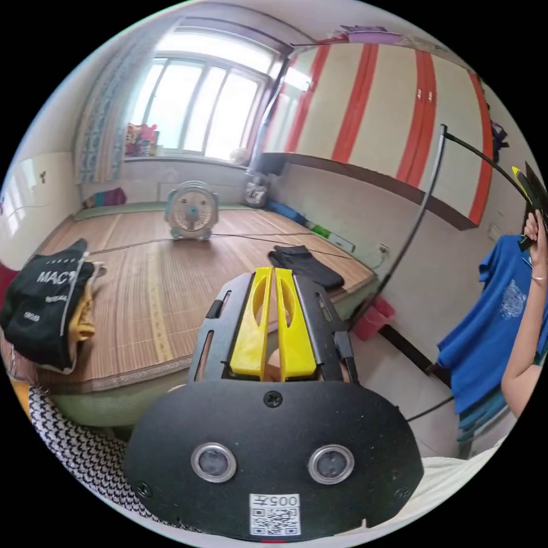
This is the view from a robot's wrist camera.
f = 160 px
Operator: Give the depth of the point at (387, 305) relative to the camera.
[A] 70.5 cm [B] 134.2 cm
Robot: [B] 134.2 cm
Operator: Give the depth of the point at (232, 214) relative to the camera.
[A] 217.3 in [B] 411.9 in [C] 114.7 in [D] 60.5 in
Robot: [D] 60.5 in
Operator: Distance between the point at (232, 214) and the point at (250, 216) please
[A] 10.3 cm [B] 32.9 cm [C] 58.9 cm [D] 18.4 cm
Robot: [D] 18.4 cm
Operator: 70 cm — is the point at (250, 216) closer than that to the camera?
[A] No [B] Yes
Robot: [A] No
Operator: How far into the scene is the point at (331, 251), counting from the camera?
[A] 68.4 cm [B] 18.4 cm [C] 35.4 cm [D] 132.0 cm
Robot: [D] 132.0 cm
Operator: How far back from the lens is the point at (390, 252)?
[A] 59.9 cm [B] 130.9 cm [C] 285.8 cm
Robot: [B] 130.9 cm
